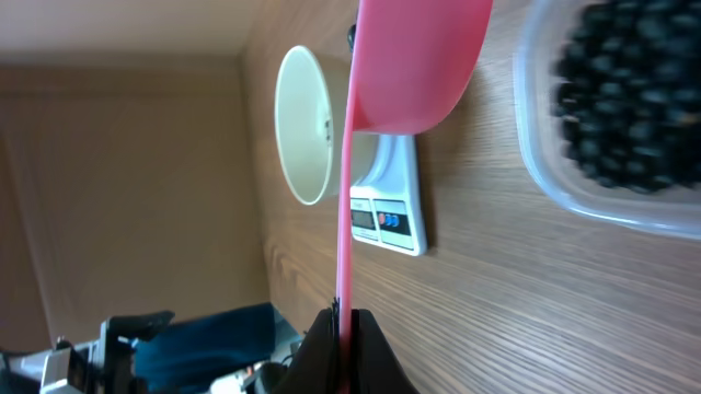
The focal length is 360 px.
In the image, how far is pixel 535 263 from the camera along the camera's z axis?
0.875ft

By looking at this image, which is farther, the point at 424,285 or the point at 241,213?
the point at 241,213

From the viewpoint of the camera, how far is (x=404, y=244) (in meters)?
0.387

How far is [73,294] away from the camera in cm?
91.0

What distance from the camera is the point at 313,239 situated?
2.301 feet

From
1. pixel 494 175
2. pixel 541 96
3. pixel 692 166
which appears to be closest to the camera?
pixel 692 166

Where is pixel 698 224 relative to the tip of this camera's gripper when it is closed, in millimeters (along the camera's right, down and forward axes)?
(124, -25, 30)

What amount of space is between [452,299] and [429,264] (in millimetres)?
43

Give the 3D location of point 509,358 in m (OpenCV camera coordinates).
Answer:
(0.139, 0.138, 0.300)

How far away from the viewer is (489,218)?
11.79 inches

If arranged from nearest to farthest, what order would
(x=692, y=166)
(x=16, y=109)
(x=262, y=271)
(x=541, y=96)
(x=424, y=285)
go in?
(x=692, y=166) → (x=541, y=96) → (x=424, y=285) → (x=16, y=109) → (x=262, y=271)

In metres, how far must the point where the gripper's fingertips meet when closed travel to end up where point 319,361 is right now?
0.030

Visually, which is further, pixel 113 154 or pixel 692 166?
pixel 113 154

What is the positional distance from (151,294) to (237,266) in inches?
9.54

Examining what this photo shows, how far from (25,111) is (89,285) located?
1.506ft

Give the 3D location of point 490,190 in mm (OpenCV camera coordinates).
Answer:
(119, -4, 294)

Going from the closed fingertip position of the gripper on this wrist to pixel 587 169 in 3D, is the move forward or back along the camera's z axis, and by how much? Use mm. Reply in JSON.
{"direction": "forward", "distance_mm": 73}

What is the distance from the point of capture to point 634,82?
0.150m

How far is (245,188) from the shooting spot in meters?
1.094

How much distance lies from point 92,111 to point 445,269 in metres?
0.987

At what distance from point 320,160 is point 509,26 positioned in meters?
0.264

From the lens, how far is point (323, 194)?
35.5cm

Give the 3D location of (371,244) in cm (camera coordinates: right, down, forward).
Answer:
(3.2, 6.3, 46.1)

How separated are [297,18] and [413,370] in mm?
584

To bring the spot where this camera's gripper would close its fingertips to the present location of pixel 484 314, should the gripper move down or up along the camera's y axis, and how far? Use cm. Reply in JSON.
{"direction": "down", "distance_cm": 7.3}

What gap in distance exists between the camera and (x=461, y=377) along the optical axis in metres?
0.362

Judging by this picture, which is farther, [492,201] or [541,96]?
[492,201]
